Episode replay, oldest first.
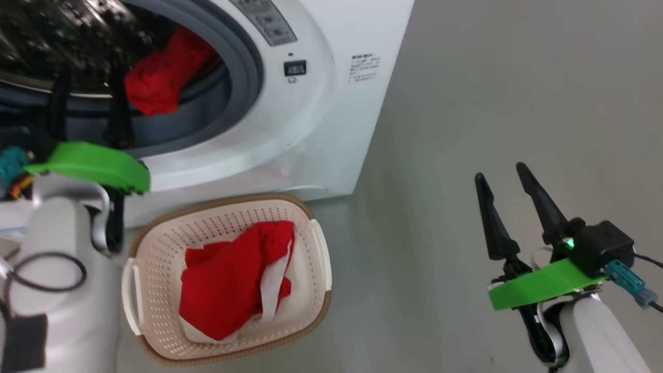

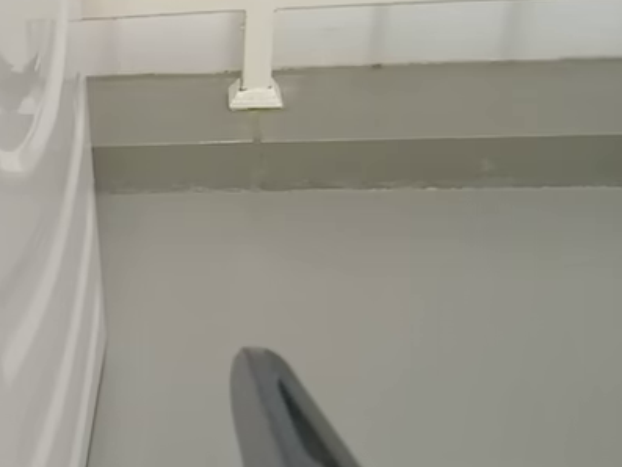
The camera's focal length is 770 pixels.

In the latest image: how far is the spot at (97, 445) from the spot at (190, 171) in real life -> About 412 mm
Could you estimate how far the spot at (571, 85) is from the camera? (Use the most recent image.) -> About 1111 mm
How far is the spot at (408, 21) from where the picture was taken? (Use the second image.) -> About 1101 mm
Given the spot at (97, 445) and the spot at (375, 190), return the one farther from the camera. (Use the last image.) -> The spot at (375, 190)
